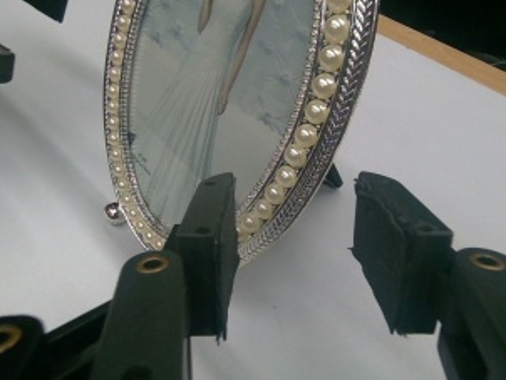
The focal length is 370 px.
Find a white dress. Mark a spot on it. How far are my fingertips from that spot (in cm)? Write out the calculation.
Where the fingertips would meet: at (292, 200), depth ≈ 11.2 cm
White dress: at (171, 148), depth ≈ 16.1 cm
Forward = object depth - fingertip depth = 16.1 - 11.2 = 4.9 cm
Right of the fingertips ≈ -5.0 cm
Down from the fingertips ≈ -2.0 cm
Straight-line distance = sqrt(forward^2 + right^2 + down^2) = sqrt(4.9^2 + (-5.0)^2 + (-2.0)^2) = 7.3 cm
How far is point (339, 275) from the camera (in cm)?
19.4
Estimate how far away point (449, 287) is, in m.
0.07
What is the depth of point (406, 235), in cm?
7.3
